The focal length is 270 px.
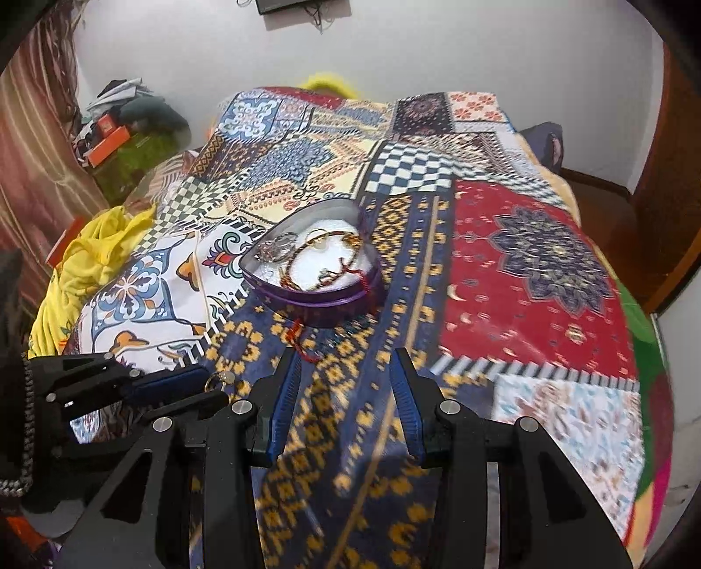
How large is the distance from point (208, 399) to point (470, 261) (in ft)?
0.62

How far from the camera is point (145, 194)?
2.793 ft

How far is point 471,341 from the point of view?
0.452 ft

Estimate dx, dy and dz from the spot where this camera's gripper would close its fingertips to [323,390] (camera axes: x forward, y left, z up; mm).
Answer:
(12, 11, -19)

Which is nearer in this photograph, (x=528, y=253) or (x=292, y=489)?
(x=292, y=489)

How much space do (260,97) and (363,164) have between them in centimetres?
44.2

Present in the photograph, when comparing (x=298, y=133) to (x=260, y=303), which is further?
(x=298, y=133)

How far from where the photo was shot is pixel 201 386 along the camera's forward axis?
0.15 metres

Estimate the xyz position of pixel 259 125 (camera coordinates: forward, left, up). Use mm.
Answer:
(494, 180, 359)

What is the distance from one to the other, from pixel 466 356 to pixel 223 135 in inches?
23.47

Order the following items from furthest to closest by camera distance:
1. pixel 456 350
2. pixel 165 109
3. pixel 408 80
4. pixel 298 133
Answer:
pixel 165 109 → pixel 408 80 → pixel 298 133 → pixel 456 350

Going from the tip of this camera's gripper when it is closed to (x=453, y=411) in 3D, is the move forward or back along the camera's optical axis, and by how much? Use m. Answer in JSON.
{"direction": "back", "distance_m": 0.056}

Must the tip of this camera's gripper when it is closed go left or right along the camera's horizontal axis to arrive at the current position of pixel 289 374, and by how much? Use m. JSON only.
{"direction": "left", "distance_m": 0.021}

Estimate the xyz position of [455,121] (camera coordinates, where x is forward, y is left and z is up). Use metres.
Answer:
(0.469, -0.247, 0.366)

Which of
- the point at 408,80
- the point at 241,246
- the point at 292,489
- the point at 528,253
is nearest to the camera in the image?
the point at 292,489

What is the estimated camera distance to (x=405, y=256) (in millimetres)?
196

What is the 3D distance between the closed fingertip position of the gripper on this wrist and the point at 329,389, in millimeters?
23

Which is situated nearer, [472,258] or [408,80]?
[472,258]

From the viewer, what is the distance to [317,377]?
148 mm

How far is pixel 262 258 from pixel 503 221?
19.5 cm

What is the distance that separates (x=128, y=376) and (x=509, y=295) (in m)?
0.24

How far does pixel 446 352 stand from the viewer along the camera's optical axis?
0.453 ft

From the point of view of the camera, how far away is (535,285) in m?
0.15

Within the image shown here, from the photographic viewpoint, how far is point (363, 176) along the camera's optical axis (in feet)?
0.86

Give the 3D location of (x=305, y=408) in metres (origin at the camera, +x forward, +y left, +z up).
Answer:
(0.137, 0.020, -0.065)

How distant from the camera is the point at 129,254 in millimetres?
429

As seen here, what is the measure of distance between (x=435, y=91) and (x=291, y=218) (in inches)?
50.39
